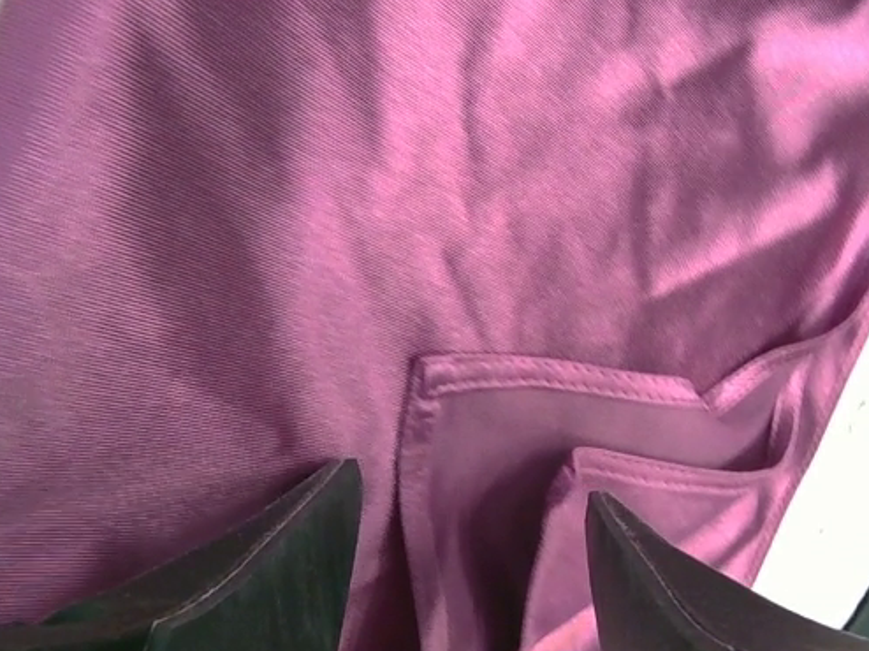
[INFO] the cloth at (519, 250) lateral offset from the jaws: Right 12 millimeters
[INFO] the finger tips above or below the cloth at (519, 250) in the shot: Below
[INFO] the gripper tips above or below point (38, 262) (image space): Below
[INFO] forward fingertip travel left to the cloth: 51 millimeters
